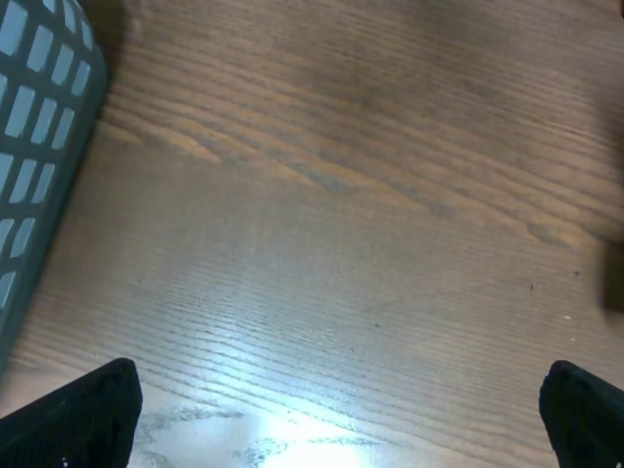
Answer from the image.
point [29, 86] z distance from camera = 22.8 centimeters
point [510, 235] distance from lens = 32.1 centimeters
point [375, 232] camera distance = 32.3 centimeters
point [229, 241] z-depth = 32.6 centimeters
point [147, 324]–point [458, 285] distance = 24.0 centimeters
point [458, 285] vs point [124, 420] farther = point [458, 285]
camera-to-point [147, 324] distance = 32.8 centimeters
